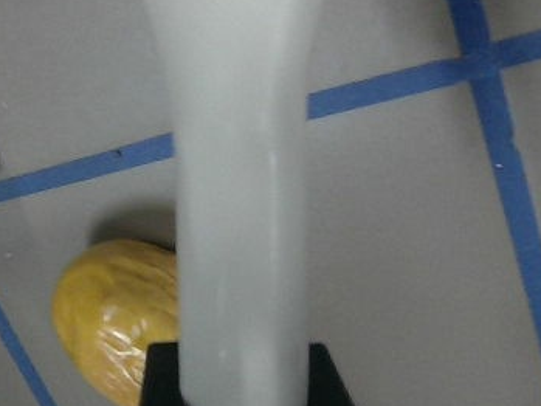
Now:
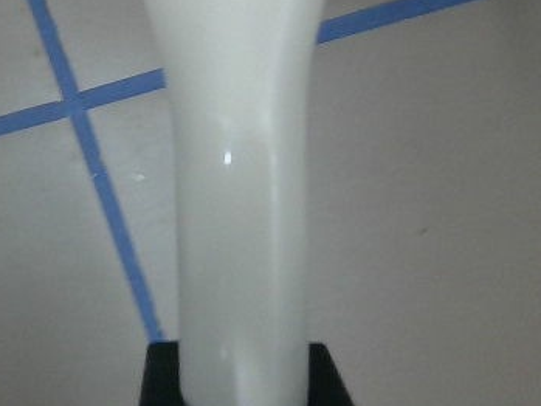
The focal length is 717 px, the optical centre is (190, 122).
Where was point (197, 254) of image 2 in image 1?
moved
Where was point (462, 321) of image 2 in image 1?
out of view
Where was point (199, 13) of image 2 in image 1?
moved
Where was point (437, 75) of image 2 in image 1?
out of view
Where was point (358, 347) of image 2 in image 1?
out of view
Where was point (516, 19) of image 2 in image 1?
out of view
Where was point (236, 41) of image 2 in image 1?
moved
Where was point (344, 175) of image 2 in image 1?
out of view
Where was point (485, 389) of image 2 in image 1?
out of view
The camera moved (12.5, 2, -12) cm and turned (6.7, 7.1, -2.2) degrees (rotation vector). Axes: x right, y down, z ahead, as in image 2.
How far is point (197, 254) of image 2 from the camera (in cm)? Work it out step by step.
In image 1: it moved, so can't triangulate
Estimated depth ≈ 12.6 cm
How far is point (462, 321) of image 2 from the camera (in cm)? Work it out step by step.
In image 1: out of view, so can't triangulate
Estimated depth ≈ 36.6 cm
